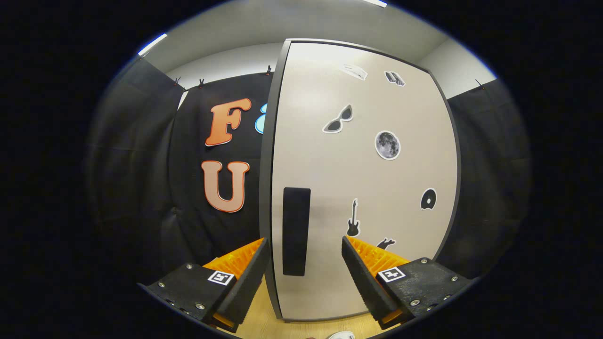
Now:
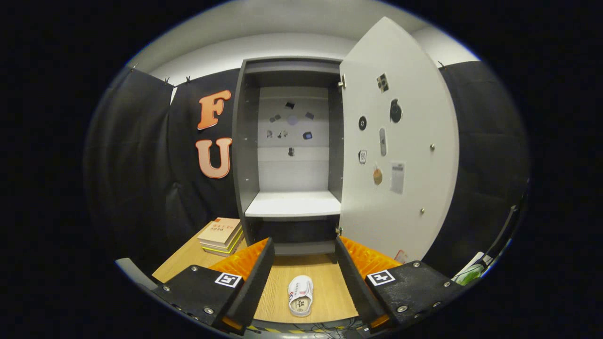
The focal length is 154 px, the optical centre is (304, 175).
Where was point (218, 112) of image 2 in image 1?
[234, 126]
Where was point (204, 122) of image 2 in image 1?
[215, 137]
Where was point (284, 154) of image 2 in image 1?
hidden
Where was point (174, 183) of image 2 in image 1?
[173, 208]
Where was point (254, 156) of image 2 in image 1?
hidden
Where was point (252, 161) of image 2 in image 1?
hidden
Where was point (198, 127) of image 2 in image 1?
[206, 143]
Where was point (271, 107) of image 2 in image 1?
hidden
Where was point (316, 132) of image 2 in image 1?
hidden
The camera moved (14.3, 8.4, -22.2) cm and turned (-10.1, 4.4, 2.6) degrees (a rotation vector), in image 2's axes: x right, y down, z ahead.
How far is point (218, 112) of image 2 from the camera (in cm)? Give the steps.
Match in image 1: (234, 126)
Lens distortion: too large to triangulate
Estimated depth: about 87.1 cm
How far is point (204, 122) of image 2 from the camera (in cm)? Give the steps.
Match in image 1: (215, 137)
Lens distortion: too large to triangulate
Estimated depth: about 86.7 cm
